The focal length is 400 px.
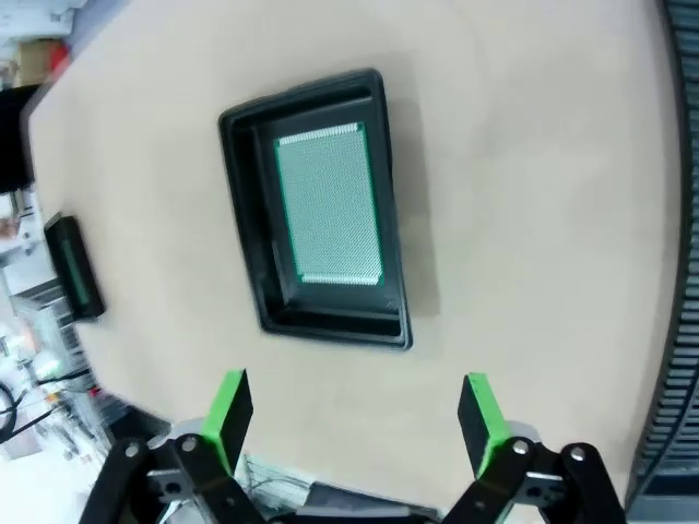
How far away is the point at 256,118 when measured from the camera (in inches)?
11.16

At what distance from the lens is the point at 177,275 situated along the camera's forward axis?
418 millimetres

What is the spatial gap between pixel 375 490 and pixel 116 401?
1.73 meters

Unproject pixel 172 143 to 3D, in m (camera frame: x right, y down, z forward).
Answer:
(-0.181, -0.131, 0.357)

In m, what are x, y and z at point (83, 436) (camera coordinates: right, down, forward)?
(-1.237, 0.767, 1.402)

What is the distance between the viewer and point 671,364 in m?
0.18

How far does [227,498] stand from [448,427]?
0.890 ft

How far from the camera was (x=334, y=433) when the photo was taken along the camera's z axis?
378 millimetres

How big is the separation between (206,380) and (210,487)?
421mm

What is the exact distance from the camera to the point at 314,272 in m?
0.32

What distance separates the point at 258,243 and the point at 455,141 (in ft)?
0.58

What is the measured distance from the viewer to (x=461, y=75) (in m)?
0.22

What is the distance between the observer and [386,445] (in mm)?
350

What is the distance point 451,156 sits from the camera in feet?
0.79

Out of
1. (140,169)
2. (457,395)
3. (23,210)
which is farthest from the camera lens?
(23,210)

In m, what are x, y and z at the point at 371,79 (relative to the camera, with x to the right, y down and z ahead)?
(0.014, -0.116, 0.217)

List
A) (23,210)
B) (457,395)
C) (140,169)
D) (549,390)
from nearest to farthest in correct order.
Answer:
(549,390) → (457,395) → (140,169) → (23,210)

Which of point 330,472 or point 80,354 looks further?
point 80,354

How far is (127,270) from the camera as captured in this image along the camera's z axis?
1.562 feet

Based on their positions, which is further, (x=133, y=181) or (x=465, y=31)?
(x=133, y=181)

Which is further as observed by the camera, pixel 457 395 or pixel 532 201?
pixel 457 395

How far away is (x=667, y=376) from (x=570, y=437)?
99 mm

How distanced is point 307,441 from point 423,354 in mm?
194
